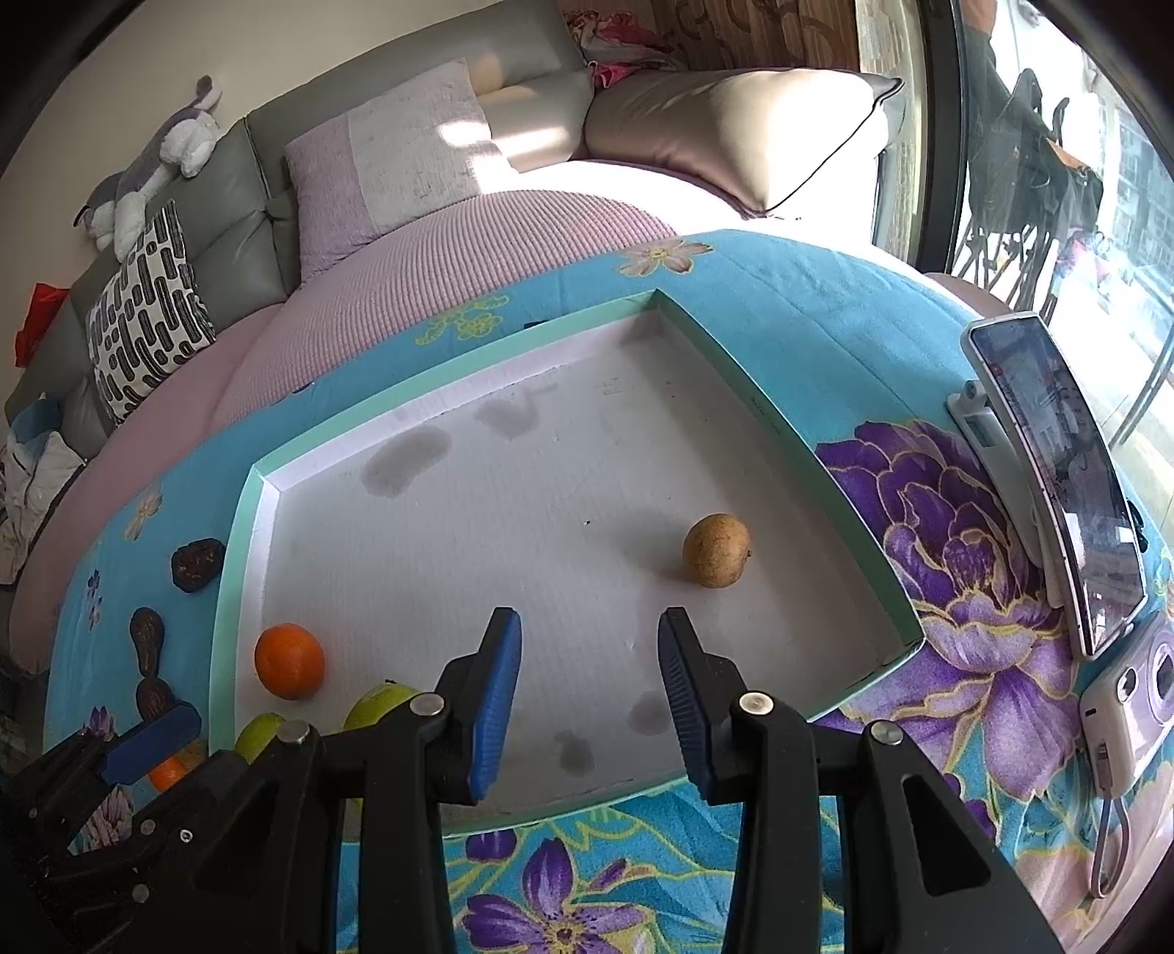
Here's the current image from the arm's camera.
In the camera image, the smaller green fruit at (258,733) is absent from which side of the small brown round fruit at (715,551): right or left?
=> right
If you index the photo as a matrix with rows counted from the top, does the small brown round fruit at (715,551) sit in an earlier row than the smaller green fruit at (258,733)?
=> yes
If I nudge the small brown round fruit at (715,551) closer to the smaller green fruit at (258,733), which way does it travel in the photo, right or left?
=> left
